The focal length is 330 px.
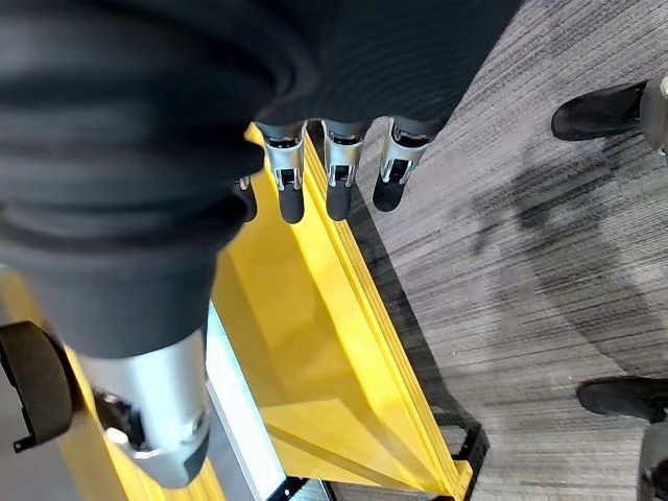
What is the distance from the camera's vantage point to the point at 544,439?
0.608 m

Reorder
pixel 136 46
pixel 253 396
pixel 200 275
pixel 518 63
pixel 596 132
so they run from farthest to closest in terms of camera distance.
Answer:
pixel 253 396 → pixel 518 63 → pixel 596 132 → pixel 200 275 → pixel 136 46

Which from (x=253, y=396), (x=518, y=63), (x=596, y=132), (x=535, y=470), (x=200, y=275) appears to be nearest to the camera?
(x=200, y=275)

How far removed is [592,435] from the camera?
0.559 m

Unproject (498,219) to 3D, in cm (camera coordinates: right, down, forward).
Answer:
(31.3, -8.2, 57.5)

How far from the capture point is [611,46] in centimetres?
44.5

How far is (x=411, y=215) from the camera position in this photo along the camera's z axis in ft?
2.186

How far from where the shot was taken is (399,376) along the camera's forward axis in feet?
1.761

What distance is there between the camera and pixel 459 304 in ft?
2.126

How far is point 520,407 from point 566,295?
233mm

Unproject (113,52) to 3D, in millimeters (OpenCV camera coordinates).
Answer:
(-24, -26, 39)

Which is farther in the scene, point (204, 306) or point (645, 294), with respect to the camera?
point (645, 294)

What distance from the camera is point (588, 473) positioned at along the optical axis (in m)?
0.576

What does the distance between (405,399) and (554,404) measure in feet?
0.929

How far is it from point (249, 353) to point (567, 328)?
0.630m

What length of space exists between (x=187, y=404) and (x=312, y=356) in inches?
23.10

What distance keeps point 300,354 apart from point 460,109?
0.541 metres

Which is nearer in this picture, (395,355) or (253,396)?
(395,355)

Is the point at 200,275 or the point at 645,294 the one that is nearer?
the point at 200,275

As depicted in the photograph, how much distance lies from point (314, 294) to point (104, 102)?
0.561m

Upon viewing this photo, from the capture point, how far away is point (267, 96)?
6.0cm

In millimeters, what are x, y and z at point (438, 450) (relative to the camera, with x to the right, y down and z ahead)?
(197, 300, 541)

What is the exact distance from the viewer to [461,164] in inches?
23.28
